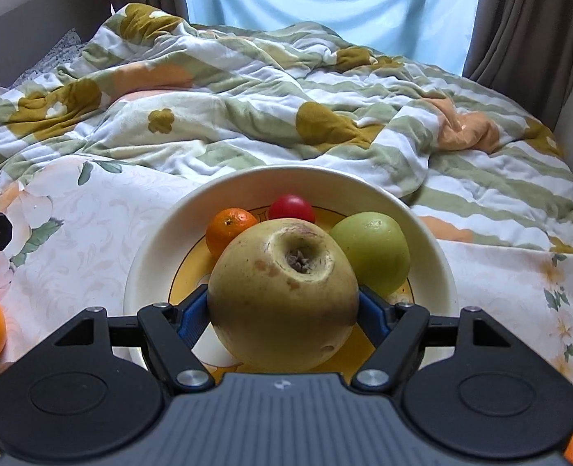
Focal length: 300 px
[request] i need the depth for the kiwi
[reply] I don't see the kiwi anywhere in the frame.
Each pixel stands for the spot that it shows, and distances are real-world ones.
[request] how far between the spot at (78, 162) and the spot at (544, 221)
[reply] Approximately 797 mm.
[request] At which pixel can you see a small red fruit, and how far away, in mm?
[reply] (292, 207), 204 mm
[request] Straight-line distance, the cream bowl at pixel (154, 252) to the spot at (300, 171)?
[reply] Approximately 118 mm.
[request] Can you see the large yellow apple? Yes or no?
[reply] yes
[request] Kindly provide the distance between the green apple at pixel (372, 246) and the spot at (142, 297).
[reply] Around 134 mm.
